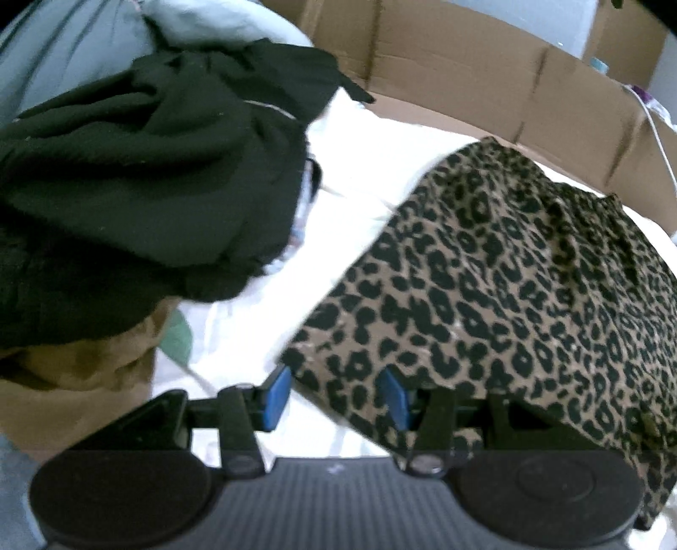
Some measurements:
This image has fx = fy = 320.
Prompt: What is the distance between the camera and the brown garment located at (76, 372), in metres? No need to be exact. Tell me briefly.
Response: Maybe 0.12 m.

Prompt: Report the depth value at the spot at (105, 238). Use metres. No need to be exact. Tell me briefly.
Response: Maybe 0.09 m.

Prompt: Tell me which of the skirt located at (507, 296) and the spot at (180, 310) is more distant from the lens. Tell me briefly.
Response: Probably the skirt located at (507, 296).

